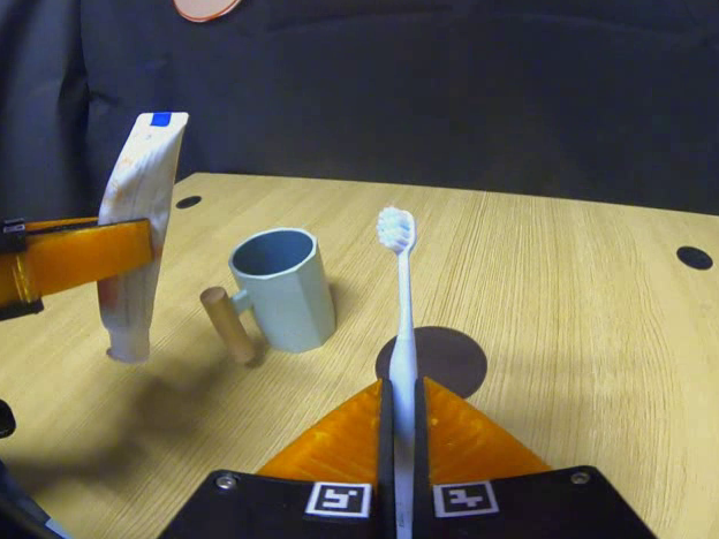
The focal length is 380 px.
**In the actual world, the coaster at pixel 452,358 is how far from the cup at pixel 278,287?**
16.2 centimeters

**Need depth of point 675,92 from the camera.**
32.0 centimeters

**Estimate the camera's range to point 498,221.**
49.7 centimeters

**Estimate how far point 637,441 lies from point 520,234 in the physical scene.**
33.2 centimeters

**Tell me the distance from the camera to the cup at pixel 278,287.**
29.1 centimeters

